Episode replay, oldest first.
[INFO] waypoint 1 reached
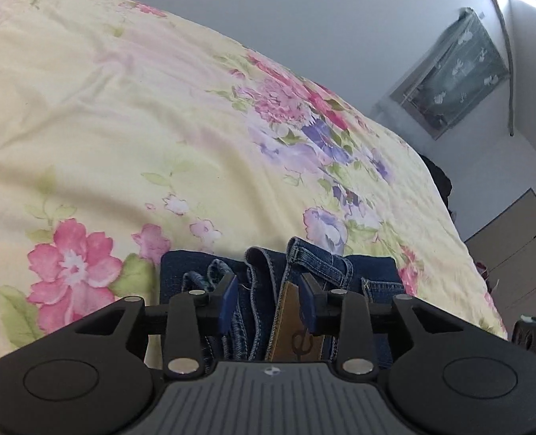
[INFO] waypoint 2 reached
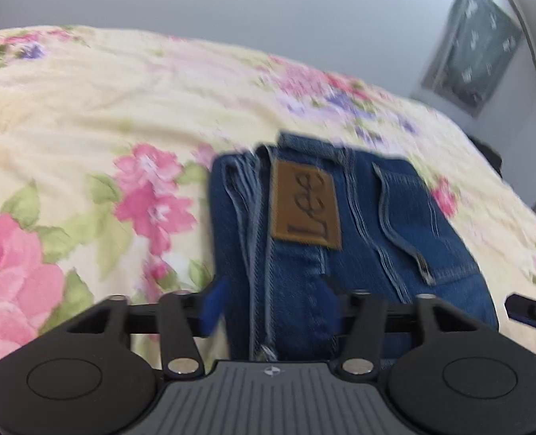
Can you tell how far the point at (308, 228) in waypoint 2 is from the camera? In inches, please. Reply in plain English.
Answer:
I'd say 8.4 in.
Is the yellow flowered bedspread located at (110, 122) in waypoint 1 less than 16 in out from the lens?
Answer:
Yes
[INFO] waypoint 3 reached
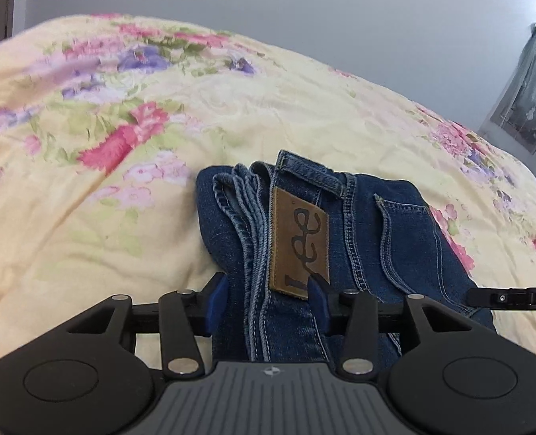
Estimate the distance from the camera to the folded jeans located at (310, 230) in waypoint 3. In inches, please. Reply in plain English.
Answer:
Looks like 7.8 in.
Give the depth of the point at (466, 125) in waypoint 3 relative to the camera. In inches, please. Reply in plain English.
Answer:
Estimated at 73.9 in.
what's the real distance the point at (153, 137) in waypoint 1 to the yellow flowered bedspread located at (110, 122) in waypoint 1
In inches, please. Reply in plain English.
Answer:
Somewhere around 1.8 in.
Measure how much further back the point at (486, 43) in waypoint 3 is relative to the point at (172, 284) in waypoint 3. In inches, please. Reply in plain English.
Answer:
I'd say 48.4 in.
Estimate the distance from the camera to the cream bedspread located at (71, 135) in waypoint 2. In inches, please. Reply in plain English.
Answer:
The depth is 9.6 in.
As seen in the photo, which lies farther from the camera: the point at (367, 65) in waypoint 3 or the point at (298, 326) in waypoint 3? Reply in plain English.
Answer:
The point at (367, 65) in waypoint 3 is the farther one.
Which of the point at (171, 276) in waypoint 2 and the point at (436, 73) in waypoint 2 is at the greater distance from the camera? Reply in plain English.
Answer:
Probably the point at (436, 73) in waypoint 2.
